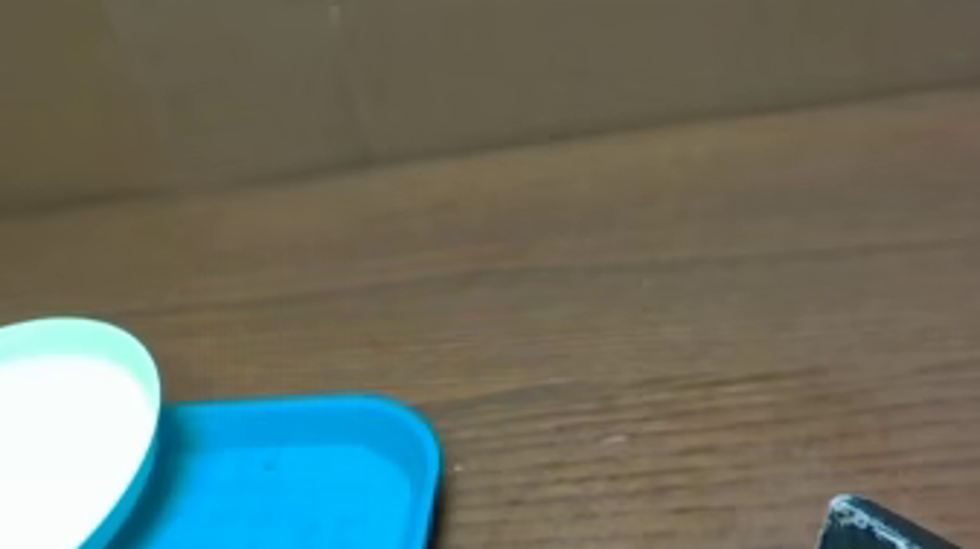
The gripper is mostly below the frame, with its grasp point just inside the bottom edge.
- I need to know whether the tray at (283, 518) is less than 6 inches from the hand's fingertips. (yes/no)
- No
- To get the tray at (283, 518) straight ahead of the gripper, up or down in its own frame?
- Down
